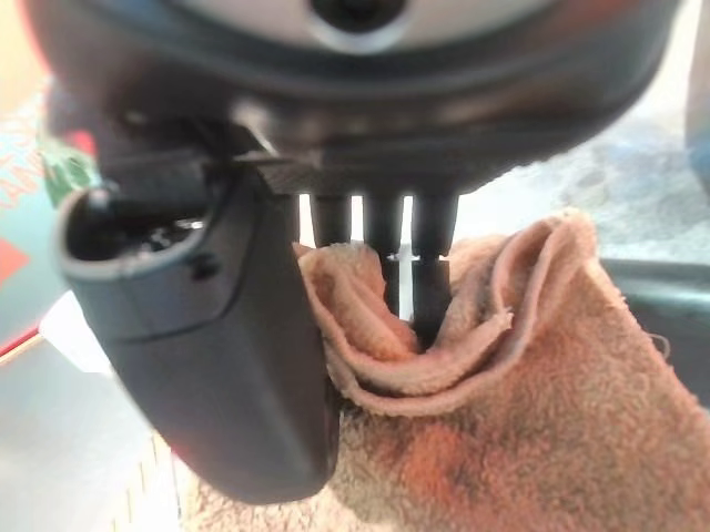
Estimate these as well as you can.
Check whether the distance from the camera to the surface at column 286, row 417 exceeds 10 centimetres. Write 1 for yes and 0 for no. 0
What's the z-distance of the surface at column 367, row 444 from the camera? It's roughly 7.9 centimetres from the lens.
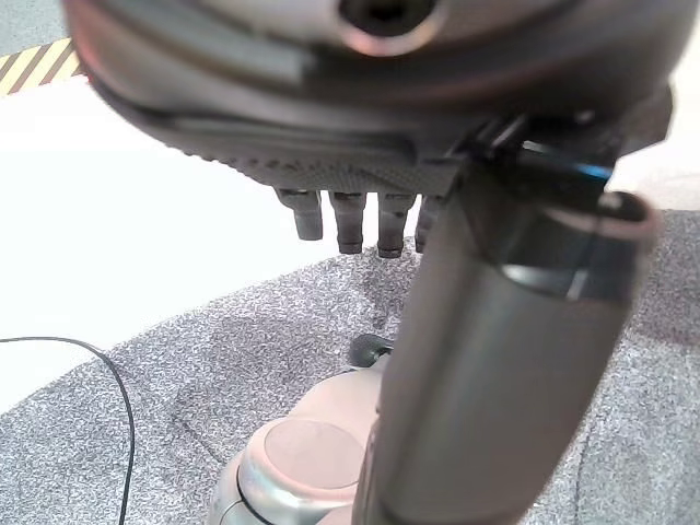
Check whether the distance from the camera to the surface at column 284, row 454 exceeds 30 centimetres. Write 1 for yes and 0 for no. 0
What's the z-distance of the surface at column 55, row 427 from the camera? It's roughly 49.1 centimetres from the lens.
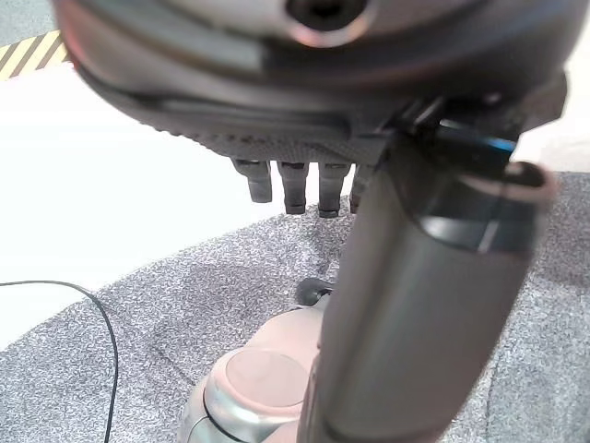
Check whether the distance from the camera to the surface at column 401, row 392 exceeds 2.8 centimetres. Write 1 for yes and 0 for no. 1
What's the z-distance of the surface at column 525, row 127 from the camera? It's roughly 6.2 centimetres from the lens.
